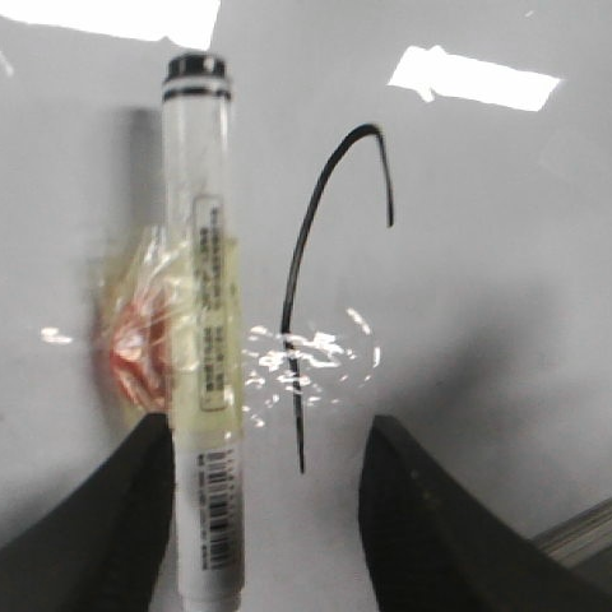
The distance separating the marker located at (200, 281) from the fingertips is 4 centimetres.
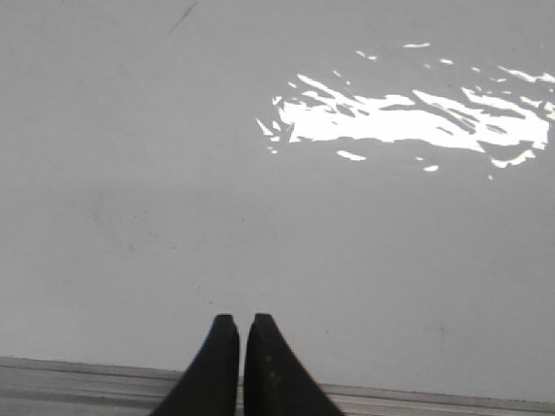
The distance separating the short thin dark scratch from the fingertips is 13 centimetres.
